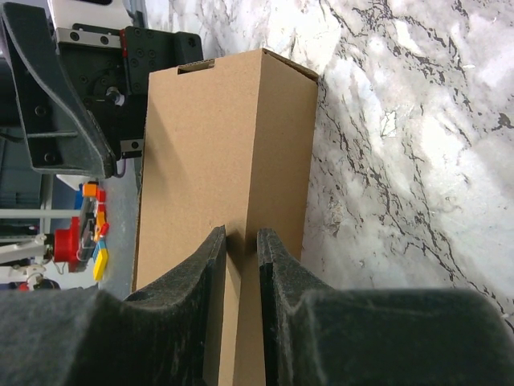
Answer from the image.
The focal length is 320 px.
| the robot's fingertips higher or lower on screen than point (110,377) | higher |
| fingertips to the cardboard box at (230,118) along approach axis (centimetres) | 4.1 |
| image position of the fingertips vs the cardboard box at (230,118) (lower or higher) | lower |
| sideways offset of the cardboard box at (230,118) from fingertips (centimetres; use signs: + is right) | -0.6 |
